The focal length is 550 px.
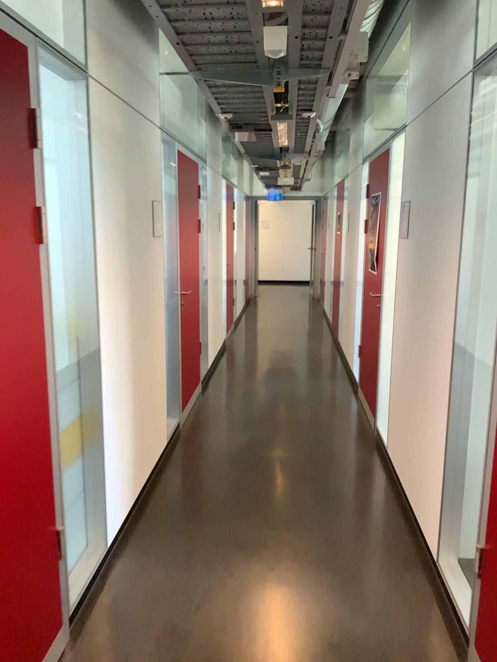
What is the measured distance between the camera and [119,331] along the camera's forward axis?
2766 millimetres

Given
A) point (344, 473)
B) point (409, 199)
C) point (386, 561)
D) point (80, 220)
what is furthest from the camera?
point (344, 473)

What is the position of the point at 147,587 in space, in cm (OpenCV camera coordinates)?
(-44, 115, 241)

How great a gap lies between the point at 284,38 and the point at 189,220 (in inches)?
80.1

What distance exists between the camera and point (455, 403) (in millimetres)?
2330

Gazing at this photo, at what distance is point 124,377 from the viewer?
9.33 feet

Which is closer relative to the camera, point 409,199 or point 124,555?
point 124,555

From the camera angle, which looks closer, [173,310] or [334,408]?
[173,310]

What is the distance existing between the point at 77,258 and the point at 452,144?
1.58 meters

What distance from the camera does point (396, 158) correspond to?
3217 millimetres

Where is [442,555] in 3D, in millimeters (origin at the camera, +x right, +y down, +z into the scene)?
(924, 1101, 2621)

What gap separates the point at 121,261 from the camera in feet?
9.06

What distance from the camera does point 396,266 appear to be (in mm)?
3283

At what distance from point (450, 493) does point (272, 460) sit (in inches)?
56.9

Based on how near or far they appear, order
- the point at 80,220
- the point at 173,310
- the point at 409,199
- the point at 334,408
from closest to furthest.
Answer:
the point at 80,220 → the point at 409,199 → the point at 173,310 → the point at 334,408

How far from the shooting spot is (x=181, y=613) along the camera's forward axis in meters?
2.25

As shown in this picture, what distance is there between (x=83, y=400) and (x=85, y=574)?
2.52 ft

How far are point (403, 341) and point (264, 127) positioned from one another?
2211mm

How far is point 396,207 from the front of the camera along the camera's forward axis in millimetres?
3234

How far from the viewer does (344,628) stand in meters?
2.17

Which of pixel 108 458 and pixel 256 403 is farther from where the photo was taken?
pixel 256 403

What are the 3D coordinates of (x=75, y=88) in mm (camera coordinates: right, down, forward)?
(-657, -899, 2109)

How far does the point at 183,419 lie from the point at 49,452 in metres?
2.51
